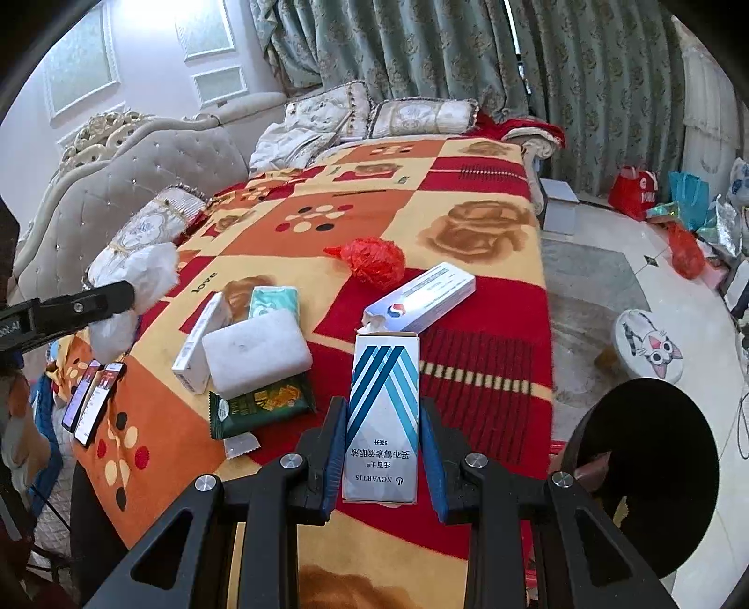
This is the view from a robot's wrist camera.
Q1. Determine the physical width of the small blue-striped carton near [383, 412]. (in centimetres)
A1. It measures about 2.7 cm.

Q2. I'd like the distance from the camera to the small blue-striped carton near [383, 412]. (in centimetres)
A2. Close to 10.8 cm.

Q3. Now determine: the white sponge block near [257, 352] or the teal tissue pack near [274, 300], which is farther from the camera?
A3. The teal tissue pack sits farther back.

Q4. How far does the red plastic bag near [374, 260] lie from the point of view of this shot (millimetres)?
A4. 284 mm.

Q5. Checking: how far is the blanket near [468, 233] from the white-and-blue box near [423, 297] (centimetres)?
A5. Approximately 16.6 cm.

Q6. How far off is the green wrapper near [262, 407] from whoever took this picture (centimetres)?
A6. That's 22.1 cm.

